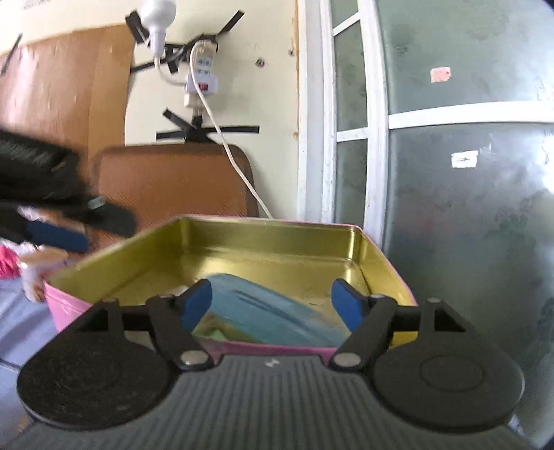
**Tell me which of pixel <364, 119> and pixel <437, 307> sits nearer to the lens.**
Pixel <437, 307>

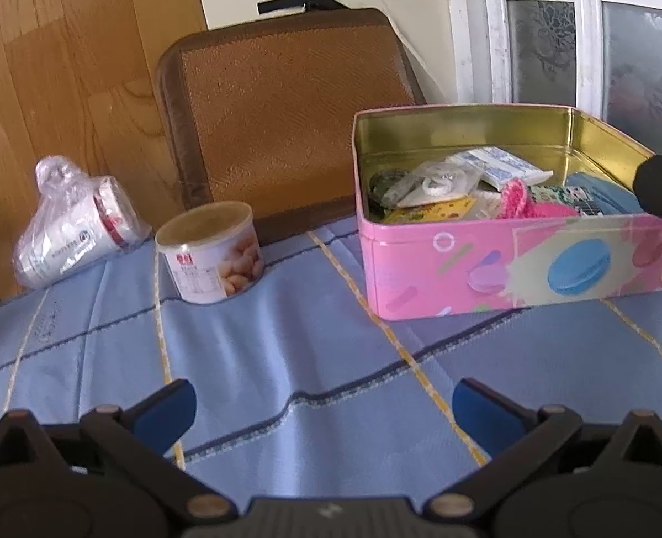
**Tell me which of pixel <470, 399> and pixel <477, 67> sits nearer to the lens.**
Pixel <470, 399>

